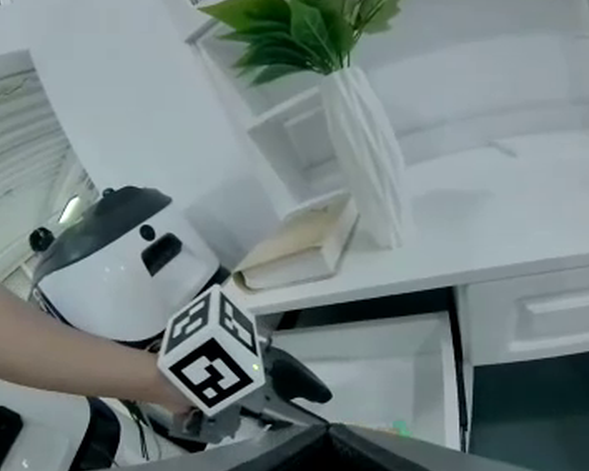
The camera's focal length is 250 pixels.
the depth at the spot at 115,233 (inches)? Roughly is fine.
about 27in
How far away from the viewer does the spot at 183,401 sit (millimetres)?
about 218mm
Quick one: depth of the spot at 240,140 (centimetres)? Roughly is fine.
about 63cm
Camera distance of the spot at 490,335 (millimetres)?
about 226mm
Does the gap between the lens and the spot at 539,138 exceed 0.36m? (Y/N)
Y
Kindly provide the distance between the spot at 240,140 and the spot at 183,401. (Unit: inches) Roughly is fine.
about 23in
